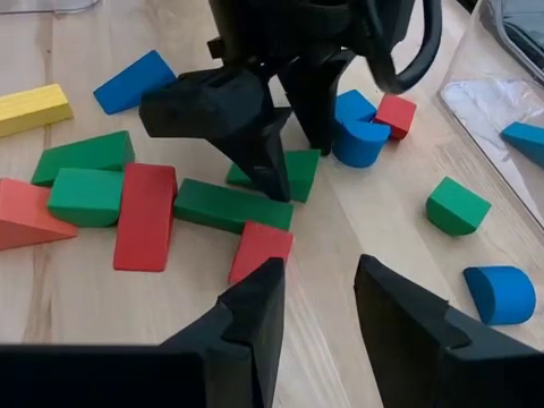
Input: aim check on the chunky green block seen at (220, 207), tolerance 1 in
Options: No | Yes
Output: No
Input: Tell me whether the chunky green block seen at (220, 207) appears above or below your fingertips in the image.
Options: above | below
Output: above
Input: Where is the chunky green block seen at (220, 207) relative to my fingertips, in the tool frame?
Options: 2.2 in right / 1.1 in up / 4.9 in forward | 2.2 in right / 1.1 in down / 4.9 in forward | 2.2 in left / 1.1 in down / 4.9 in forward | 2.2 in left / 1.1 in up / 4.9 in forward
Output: 2.2 in left / 1.1 in down / 4.9 in forward
